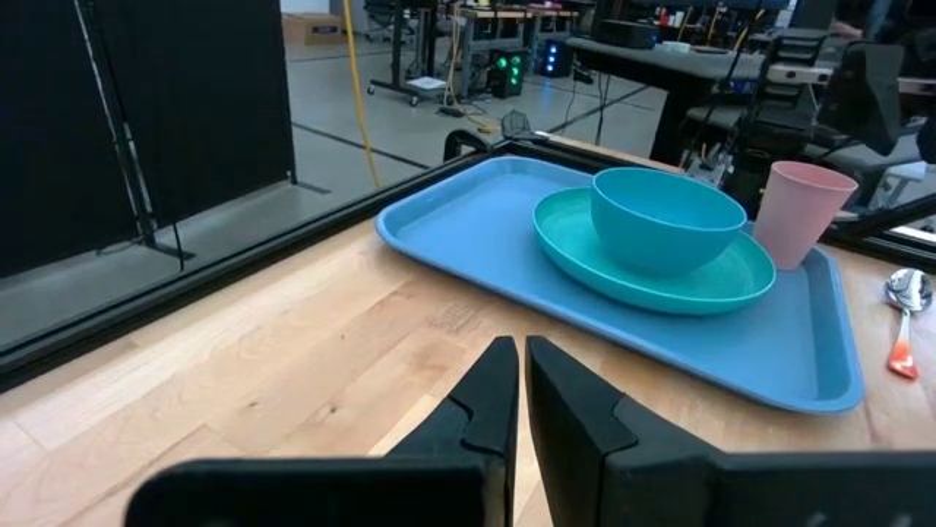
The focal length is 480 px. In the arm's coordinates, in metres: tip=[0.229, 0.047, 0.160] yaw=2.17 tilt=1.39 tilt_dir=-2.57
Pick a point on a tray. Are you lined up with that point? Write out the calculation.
Tray: at (771, 350)
Where the gripper would land if it went straight down: below the picture
Offset right in the picture ~ 0.273 m
Offset up in the picture ~ 0.229 m
Picture right, in the arm's axes = (cos(yaw), sin(yaw)) = (cos(2.17), sin(2.17)) = (-0.564, 0.826)
Picture up, in the arm's axes = (-sin(yaw), cos(yaw)) = (-0.826, -0.564)
Move = offset right * picture right + offset up * picture up = 0.273 * (-0.564, 0.826) + 0.229 * (-0.826, -0.564) = (-0.343, 0.096) m
Target = tip + move = (0.229, 0.047) + (-0.343, 0.096) = (-0.114, 0.143) m
Length of the move = sqrt((-0.343)**2 + 0.096**2) = 0.356 m
Lined up (within 0.02 m)? 0.356 >= 0.02, so no
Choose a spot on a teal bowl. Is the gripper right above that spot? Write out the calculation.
Teal bowl: at (648, 227)
Where the gripper would land if it went straight down: below the picture
Offset right in the picture ~ 0.160 m
Offset up in the picture ~ 0.294 m
Picture right, in the arm's axes = (cos(yaw), sin(yaw)) = (cos(2.17), sin(2.17)) = (-0.564, 0.826)
Picture up, in the arm's axes = (-sin(yaw), cos(yaw)) = (-0.826, -0.564)
Move = offset right * picture right + offset up * picture up = 0.160 * (-0.564, 0.826) + 0.294 * (-0.826, -0.564) = (-0.333, -0.034) m
Target = tip + move = (0.229, 0.047) + (-0.333, -0.034) = (-0.104, 0.013) m
Length of the move = sqrt((-0.333)**2 + (-0.034)**2) = 0.335 m
Lined up (within 0.02 m)? 0.335 >= 0.02, so no
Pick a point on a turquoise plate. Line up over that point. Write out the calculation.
Turquoise plate: at (733, 280)
Where the gripper would land if it went straight down: below the picture
Offset right in the picture ~ 0.278 m
Offset up in the picture ~ 0.321 m
Picture right, in the arm's axes = (cos(yaw), sin(yaw)) = (cos(2.17), sin(2.17)) = (-0.564, 0.826)
Picture up, in the arm's axes = (-sin(yaw), cos(yaw)) = (-0.826, -0.564)
Move = offset right * picture right + offset up * picture up = 0.278 * (-0.564, 0.826) + 0.321 * (-0.826, -0.564) = (-0.422, 0.049) m
Target = tip + move = (0.229, 0.047) + (-0.422, 0.049) = (-0.193, 0.096) m
Length of the move = sqrt((-0.422)**2 + 0.049**2) = 0.425 m
Lined up before moving (within 0.02 m)? 0.425 >= 0.02, so no
